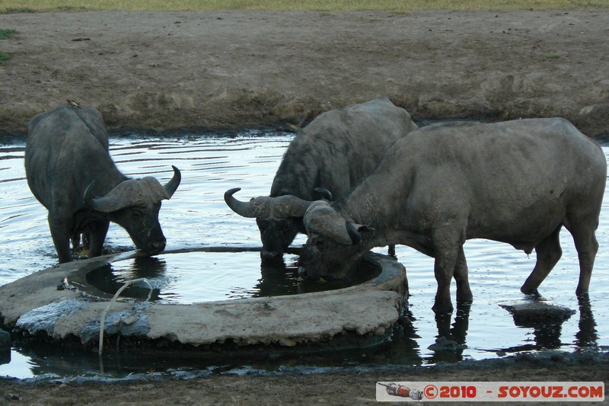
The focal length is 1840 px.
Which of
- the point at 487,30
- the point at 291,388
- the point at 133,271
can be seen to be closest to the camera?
the point at 291,388

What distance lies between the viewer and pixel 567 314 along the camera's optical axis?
15.6m

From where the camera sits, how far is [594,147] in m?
16.3

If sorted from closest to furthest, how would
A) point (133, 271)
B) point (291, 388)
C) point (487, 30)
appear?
1. point (291, 388)
2. point (133, 271)
3. point (487, 30)

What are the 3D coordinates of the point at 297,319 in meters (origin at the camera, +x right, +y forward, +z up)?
(-0.05, 13.72, -0.87)

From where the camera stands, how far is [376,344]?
14277 millimetres

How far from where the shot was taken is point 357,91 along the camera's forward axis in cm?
3826

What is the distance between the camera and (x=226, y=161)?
3013cm

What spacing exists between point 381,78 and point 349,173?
19.2m

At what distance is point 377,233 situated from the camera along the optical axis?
1595 centimetres

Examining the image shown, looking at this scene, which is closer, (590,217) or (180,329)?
(180,329)

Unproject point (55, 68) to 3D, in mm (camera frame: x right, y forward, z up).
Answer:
(-5198, 38379, 2809)

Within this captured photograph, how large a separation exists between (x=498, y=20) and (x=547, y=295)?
3013 centimetres

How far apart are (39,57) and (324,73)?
6.12m

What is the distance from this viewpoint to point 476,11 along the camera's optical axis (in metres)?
50.6

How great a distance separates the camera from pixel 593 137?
33.1 m

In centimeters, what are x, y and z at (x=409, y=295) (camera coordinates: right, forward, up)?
(98, 1703, -85)

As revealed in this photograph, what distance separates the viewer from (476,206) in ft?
51.6

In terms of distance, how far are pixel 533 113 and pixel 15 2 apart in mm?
27154

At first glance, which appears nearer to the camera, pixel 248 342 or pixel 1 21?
pixel 248 342

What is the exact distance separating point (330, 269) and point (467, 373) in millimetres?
3824

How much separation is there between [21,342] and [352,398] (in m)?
4.04

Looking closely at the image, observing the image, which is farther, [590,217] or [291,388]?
[590,217]
